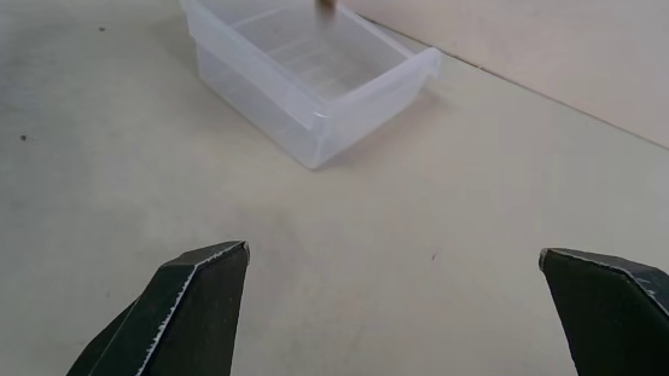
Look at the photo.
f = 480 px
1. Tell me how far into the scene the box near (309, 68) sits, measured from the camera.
Approx. 27.6 cm
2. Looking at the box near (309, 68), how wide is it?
Approx. 11.7 cm
